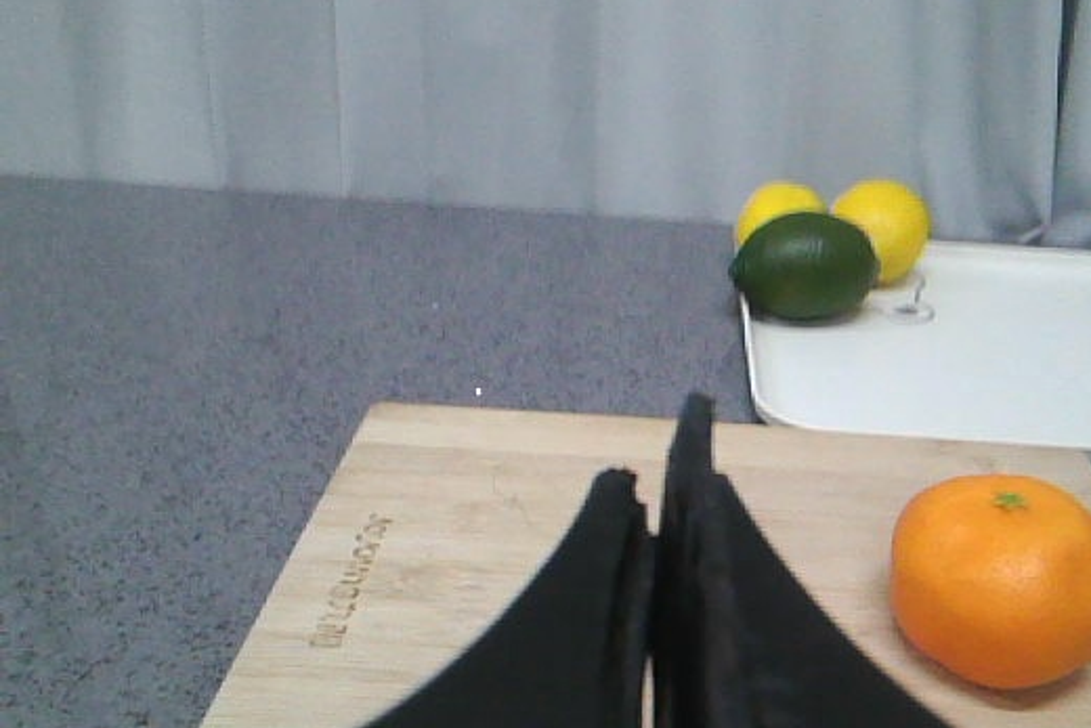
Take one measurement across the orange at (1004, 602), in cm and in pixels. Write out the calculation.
Physical span ≈ 6.9 cm
Endpoints: (1004, 475), (1004, 689)
Span in pixels = 689 - 475 = 214 px
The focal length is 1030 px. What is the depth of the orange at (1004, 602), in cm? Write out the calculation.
Depth = focal length × physical span / span in pixels = 1030 × 6.9 / 214 = 33.2 cm
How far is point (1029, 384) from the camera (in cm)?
56.5
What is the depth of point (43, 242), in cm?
65.6
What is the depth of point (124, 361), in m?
0.527
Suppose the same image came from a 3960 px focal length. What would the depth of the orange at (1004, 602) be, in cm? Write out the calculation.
Depth = focal length × physical span / span in pixels = 3960 × 6.9 / 214 = 127.7 cm
